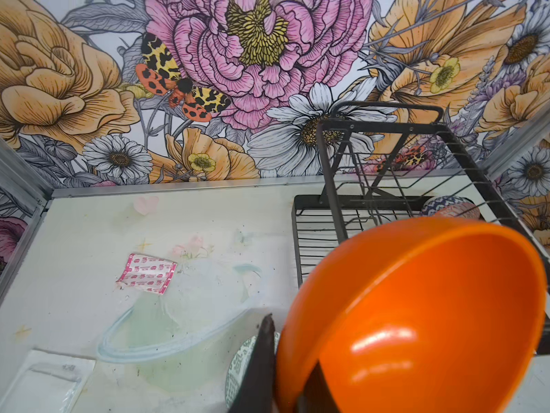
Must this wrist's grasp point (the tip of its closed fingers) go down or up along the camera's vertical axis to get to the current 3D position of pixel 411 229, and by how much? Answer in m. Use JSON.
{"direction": "up", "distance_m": 0.041}

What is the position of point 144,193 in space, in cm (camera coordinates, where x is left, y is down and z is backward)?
(30.0, -3.0, -54.9)

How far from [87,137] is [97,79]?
13.0cm

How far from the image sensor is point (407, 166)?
65.5 centimetres

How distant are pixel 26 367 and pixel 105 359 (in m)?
0.10

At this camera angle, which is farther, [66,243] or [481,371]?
[66,243]

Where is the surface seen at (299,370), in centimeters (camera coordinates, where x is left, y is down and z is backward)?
(-0.7, 4.2, -6.5)

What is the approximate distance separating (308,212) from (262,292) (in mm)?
188

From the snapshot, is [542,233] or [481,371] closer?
[481,371]

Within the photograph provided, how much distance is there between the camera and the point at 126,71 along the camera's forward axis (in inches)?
14.91

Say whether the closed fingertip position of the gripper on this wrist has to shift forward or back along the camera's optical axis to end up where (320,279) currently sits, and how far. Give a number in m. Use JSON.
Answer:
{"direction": "back", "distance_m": 0.022}

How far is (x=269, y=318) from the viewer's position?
3.89 inches

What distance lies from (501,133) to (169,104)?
2.711ft

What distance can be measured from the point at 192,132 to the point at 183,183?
14.6cm

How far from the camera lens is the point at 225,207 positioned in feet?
1.75

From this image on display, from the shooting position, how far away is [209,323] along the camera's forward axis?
405 mm

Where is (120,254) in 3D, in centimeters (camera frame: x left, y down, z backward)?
(29.6, 8.5, -46.0)

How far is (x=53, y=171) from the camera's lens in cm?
52.0

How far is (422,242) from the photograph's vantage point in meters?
0.06

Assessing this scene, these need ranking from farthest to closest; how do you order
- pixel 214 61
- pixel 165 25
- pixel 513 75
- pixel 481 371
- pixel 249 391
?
pixel 513 75 → pixel 214 61 → pixel 165 25 → pixel 481 371 → pixel 249 391

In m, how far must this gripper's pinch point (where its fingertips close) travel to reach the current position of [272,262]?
0.38

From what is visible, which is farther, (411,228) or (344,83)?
(344,83)

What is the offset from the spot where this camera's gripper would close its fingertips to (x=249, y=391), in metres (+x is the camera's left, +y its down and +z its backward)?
(0.009, -0.003, 0.034)

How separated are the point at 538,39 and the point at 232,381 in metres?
0.77

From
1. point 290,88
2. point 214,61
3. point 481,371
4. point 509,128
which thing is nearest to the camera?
point 481,371

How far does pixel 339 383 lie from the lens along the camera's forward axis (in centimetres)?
12.0

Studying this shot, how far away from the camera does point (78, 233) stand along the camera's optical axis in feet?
1.57
